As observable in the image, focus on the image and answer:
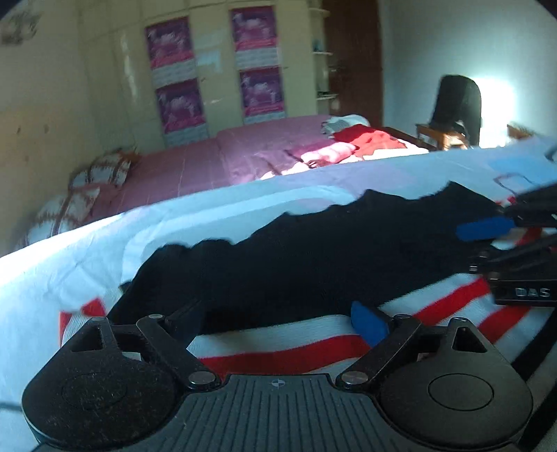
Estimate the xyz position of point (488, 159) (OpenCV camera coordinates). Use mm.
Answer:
(400, -159, 362)

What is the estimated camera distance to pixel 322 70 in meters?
2.499

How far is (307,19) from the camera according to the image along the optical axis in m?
1.753

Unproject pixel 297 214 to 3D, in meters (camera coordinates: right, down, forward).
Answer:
(0.018, -0.028, 0.255)

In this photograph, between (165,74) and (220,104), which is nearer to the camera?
(165,74)

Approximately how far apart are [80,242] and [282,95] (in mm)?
2389

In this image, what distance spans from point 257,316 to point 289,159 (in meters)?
0.966

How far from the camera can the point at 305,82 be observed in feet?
7.100

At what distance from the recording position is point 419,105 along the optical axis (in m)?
2.463

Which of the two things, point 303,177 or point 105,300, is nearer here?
point 105,300

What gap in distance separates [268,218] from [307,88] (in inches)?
96.83

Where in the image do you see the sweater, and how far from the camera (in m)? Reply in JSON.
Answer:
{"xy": [313, 257], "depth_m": 0.198}

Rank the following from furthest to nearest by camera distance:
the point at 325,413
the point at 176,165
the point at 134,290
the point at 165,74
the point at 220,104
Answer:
the point at 220,104, the point at 165,74, the point at 176,165, the point at 134,290, the point at 325,413

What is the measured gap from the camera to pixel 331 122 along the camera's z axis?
139.0 cm

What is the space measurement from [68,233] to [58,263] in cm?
8.4

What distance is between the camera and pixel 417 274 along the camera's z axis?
16.4 cm

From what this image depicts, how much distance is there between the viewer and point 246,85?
2041 mm

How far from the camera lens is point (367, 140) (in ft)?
3.730
